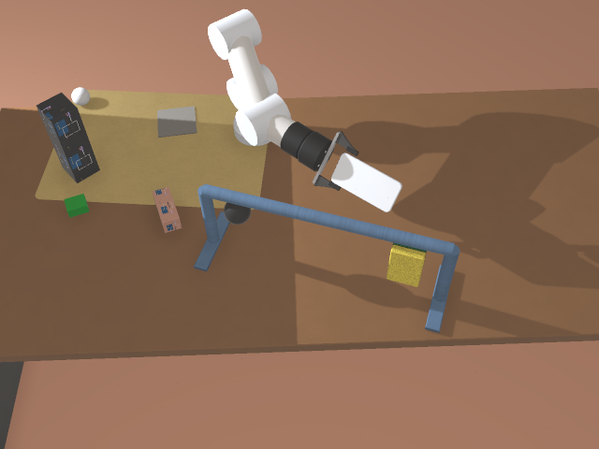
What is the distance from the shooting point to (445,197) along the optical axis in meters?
1.64

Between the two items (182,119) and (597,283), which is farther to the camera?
(182,119)

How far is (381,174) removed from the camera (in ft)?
4.73

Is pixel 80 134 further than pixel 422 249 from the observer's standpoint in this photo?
Yes

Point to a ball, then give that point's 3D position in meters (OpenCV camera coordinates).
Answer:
[236, 213], at (-0.128, -0.022, 1.422)

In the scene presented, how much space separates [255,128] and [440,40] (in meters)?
1.79

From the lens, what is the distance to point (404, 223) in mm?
1597

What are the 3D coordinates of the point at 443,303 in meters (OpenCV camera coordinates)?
(0.299, 0.164, 1.454)

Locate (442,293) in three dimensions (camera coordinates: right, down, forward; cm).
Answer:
(29.1, 14.0, 142.9)

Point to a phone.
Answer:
[366,182]

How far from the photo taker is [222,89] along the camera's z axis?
2.85 metres

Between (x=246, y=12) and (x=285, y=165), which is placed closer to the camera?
(x=246, y=12)

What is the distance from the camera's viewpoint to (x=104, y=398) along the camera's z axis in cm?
205.3

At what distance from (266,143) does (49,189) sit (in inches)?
21.06

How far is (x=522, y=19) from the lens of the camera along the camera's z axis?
309.8cm

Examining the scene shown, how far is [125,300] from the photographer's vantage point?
1485 millimetres

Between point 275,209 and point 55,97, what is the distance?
1.924 feet

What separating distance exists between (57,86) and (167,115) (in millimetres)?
1279

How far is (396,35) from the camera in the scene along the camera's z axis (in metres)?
3.05
